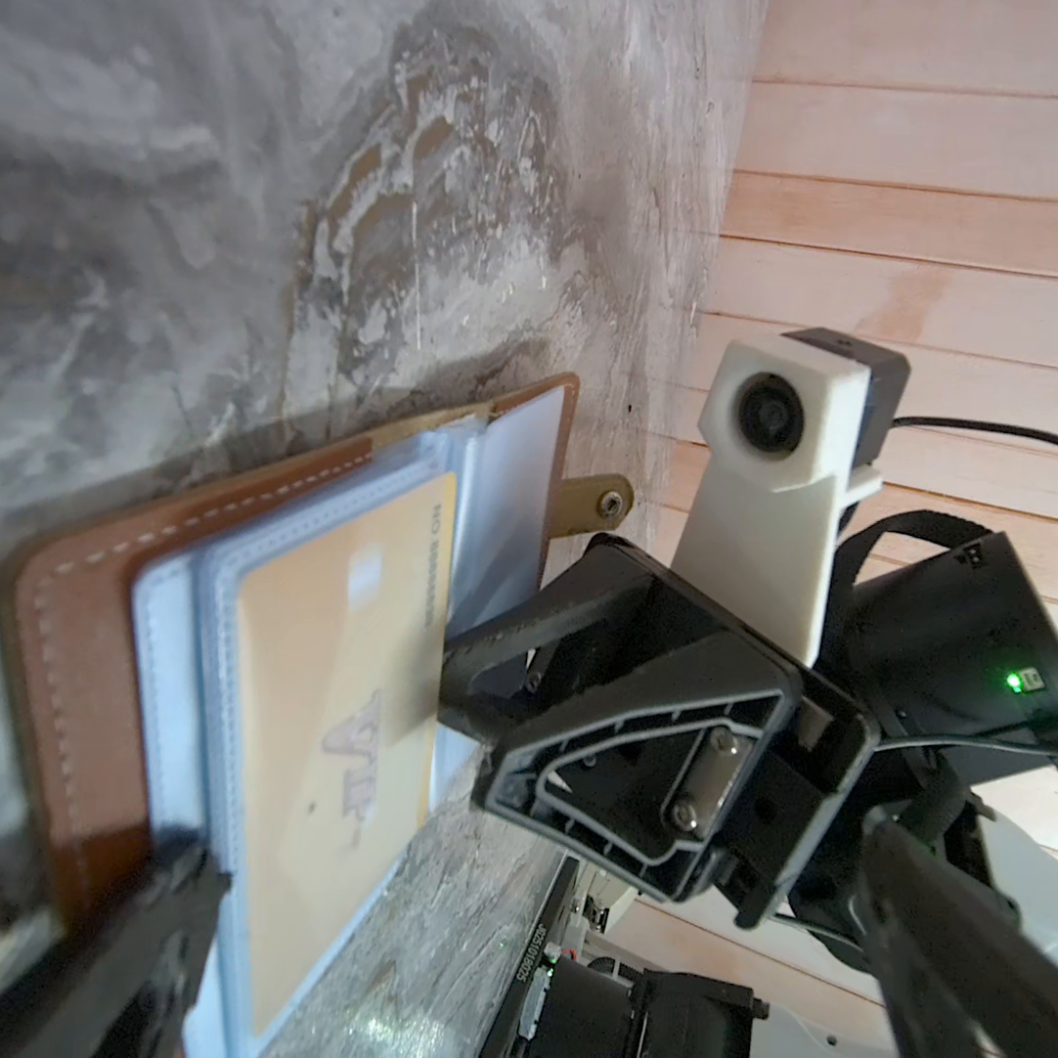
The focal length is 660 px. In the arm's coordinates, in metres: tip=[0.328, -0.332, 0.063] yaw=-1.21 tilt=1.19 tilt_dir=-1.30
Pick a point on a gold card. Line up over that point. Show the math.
Gold card: at (345, 607)
Spot straight below the gripper: (296, 777)
Offset right in the picture ≈ 0.016 m
Offset up in the picture ≈ 0.022 m
Picture right, in the arm's axes = (cos(yaw), sin(yaw)) = (cos(-1.21), sin(-1.21)) = (0.353, -0.936)
Picture up, in the arm's axes = (-sin(yaw), cos(yaw)) = (0.936, 0.353)
Move = offset right × picture right + offset up × picture up = 0.016 × (0.353, -0.936) + 0.022 × (0.936, 0.353) = (0.026, -0.007) m
Target = tip + move = (0.328, -0.332) + (0.026, -0.007) = (0.354, -0.339) m
Distance to move = √(0.026² + (-0.007)²) = 0.027 m
Lined up already (within 0.02 m)? 0.027 ≥ 0.02, so no
